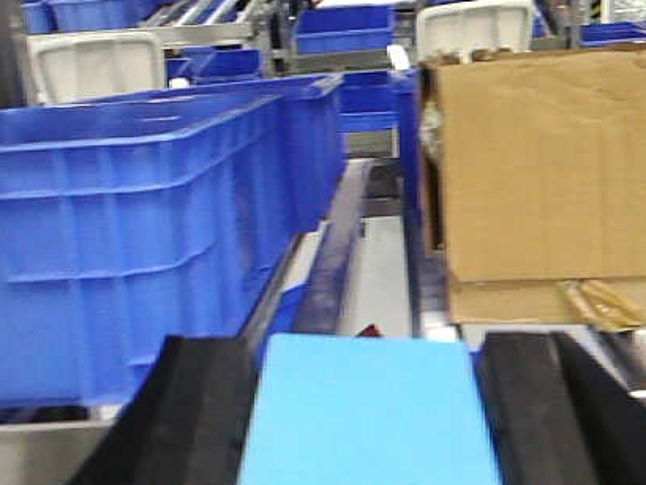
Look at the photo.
viewer distance to the spot at pixel (x=283, y=452): 3.5 inches
viewer distance to the spot at pixel (x=552, y=376): 3.9 inches
viewer distance to the spot at pixel (x=522, y=422): 3.6 inches
viewer distance to the light blue block at (x=368, y=433): 3.6 inches
viewer distance to the blue bin at (x=62, y=253): 17.2 inches
viewer distance to the spot at pixel (x=103, y=242): 17.0 inches
